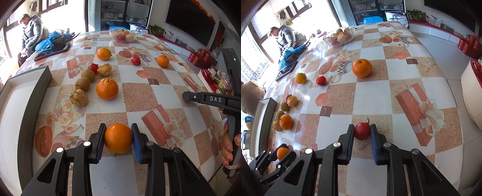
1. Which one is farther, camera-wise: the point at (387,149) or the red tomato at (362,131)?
red tomato at (362,131)
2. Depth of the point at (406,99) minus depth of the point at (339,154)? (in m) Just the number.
0.068
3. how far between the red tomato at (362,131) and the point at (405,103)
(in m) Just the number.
0.079
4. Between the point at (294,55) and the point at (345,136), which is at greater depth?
point at (294,55)
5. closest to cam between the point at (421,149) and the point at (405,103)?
point at (421,149)
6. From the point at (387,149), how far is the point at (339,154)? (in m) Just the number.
0.041
